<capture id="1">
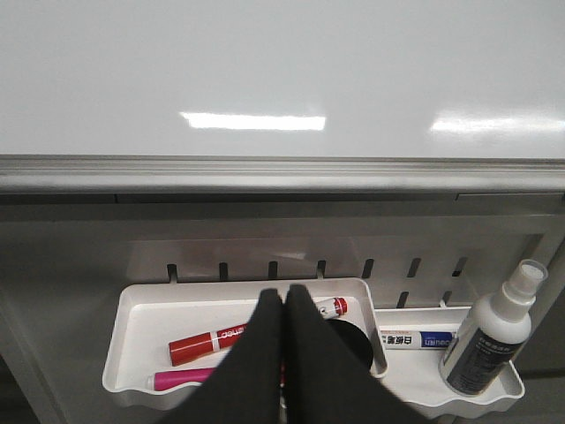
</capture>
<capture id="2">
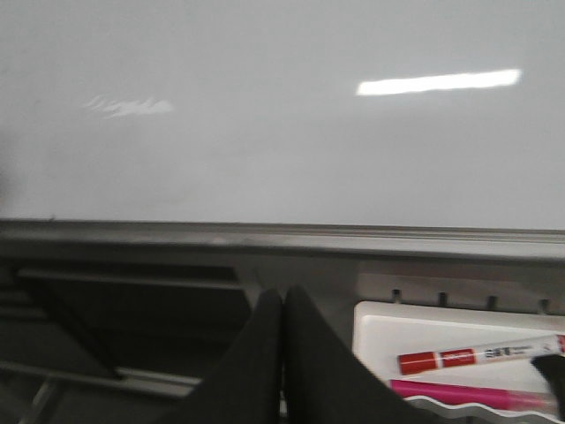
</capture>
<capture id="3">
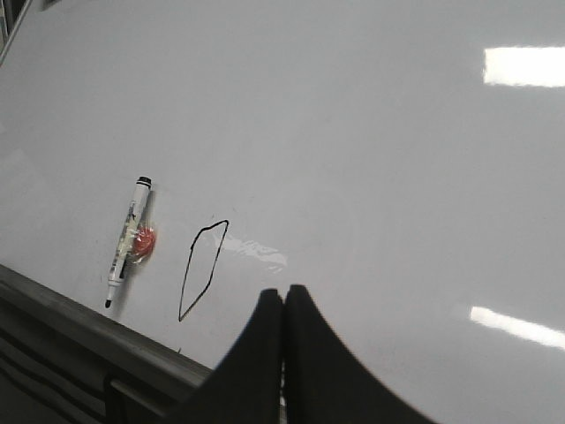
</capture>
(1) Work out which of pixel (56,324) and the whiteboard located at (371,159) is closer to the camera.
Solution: whiteboard located at (371,159)
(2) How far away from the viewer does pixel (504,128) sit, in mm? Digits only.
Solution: 323
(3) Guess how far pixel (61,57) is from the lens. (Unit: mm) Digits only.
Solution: 664
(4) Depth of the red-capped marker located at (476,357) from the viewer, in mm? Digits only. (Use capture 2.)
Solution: 377
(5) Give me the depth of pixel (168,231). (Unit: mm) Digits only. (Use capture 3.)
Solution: 454
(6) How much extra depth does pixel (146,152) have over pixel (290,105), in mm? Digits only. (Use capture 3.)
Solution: 82
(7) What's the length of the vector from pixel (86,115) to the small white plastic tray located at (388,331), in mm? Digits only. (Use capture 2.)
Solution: 328
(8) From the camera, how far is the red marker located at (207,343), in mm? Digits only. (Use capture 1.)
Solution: 328
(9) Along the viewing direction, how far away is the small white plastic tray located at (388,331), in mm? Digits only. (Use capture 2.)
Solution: 413
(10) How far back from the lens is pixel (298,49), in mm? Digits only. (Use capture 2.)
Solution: 291
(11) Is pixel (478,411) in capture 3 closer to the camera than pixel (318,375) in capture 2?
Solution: No
